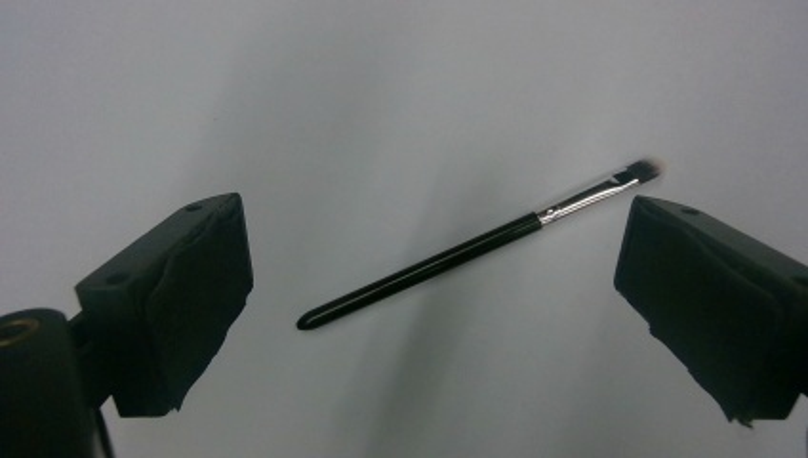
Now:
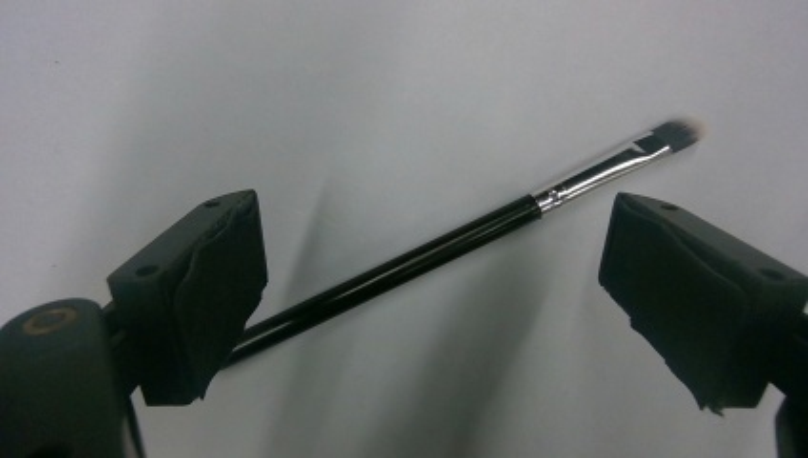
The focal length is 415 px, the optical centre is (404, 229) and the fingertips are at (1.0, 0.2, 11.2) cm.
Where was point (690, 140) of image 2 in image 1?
[653, 175]
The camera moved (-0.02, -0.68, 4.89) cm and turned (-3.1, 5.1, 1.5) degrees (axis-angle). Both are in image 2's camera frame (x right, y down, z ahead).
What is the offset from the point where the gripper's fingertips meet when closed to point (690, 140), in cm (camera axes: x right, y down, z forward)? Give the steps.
Match in image 1: (653, 175)
Lens distortion: small
Corrected for the turn = (653, 175) rotated by (3.1, -5.1, -1.5) degrees = (605, 149)
Shift in x = 605 − 690 = -85 px
Pixels from centre = 605 − 404 = 201 px
Depth = (focal length × move right − pixels from centre × move ahead) ÷ shift = (415 × (-0.02) − 201 × 4.89) ÷ (-85) = (-8.3 − 982.89) ÷ (-85) = -991.19 ÷ (-85) = 11.7 cm
Right of the camera = (x − centre x) × depth ÷ focal length = (690 − 404) × 11.7 ÷ 415 = 8.1 cm
Down from the camera = (y − centre y) × depth ÷ focal length = (140 − 229) × 11.7 ÷ 415 = -2.5 cm
From the fingertips = (right, down, depth) − fingertips = (8.1, -2.5, 11.7) − (1.0, 0.2, 11.2) = (7.1, -2.7, 0.5) cm
Is that point where the fingertips would close? no
